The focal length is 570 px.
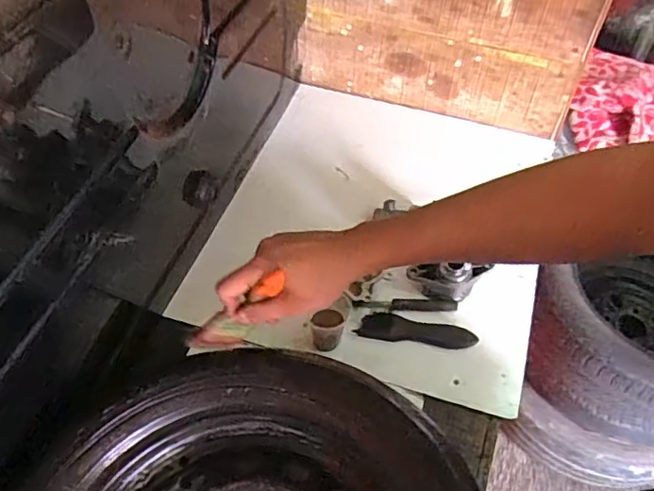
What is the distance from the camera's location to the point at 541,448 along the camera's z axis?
1321mm

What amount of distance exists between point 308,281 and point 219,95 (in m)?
0.521

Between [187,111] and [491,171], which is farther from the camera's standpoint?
[491,171]

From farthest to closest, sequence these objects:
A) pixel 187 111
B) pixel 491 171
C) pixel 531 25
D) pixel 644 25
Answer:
pixel 644 25 → pixel 491 171 → pixel 531 25 → pixel 187 111

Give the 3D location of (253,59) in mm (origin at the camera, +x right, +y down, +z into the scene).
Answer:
(-155, -394, 1216)

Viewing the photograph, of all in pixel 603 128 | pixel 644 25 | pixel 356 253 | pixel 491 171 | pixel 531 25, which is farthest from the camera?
pixel 644 25

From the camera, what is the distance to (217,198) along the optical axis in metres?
0.928

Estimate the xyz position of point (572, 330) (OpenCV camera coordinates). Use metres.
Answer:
(0.479, 0.167, 1.085)

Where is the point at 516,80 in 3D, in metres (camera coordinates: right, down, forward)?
(0.364, -0.316, 1.086)

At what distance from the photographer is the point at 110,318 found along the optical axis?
2.780 feet

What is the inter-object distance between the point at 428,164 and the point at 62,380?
0.740 metres

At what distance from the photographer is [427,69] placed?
1.137m

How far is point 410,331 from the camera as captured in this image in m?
0.881

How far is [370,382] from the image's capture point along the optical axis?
668mm

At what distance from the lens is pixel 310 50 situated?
1183mm

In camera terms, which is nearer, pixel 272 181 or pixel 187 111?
pixel 187 111

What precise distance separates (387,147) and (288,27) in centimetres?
31.2

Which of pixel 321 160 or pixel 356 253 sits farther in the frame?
pixel 321 160

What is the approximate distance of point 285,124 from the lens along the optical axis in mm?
1148

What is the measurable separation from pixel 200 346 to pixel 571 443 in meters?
1.017

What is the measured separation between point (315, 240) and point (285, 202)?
572 millimetres

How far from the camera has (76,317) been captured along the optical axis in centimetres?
81.1

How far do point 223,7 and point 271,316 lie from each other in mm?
912
